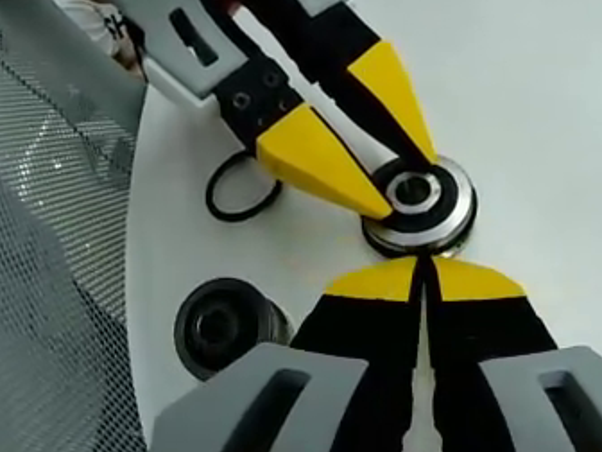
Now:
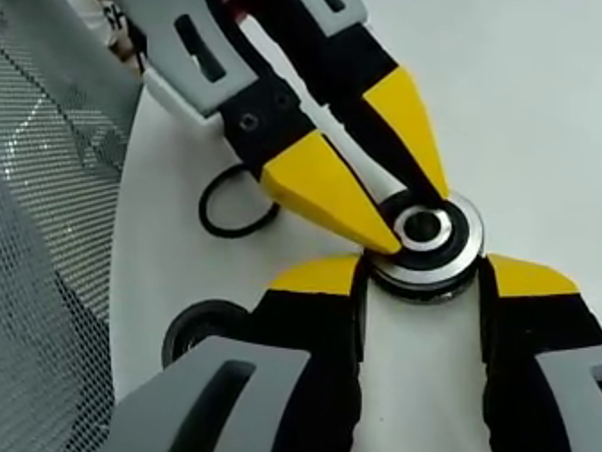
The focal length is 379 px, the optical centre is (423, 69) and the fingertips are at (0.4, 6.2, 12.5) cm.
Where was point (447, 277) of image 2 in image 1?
[438, 237]
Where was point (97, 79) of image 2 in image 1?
[103, 88]
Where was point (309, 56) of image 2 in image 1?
[296, 36]
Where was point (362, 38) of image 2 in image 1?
[345, 16]
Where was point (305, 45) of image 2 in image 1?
[292, 27]
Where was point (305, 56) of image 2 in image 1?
[293, 37]
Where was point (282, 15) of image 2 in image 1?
[269, 1]
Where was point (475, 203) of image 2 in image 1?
[462, 165]
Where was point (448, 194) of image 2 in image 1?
[436, 159]
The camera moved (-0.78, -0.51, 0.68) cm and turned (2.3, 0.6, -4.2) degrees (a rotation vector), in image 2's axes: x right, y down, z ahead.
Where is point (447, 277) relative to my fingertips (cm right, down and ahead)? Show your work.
In image 1: (438, 237)
Lens distortion: too large to triangulate
Depth by eye ≈ 10.7 cm
Right of the camera ≈ 0.8 cm
Down from the camera ≈ 6.6 cm
Offset = (right, down, depth) - fingertips = (0.8, 6.6, 10.7) - (0.4, 6.2, 12.5) = (0.4, 0.4, -1.8) cm
Between the fingers? yes
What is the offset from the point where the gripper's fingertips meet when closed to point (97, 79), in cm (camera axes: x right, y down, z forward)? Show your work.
In image 1: (103, 88)
Lens distortion: too large to triangulate
Depth by eye ≈ 20.9 cm
Right of the camera ≈ -24.7 cm
Down from the camera ≈ 0.8 cm
Offset = (right, down, depth) - fingertips = (-24.7, 0.8, 20.9) - (0.4, 6.2, 12.5) = (-25.1, -5.4, 8.4) cm
Between the fingers? no
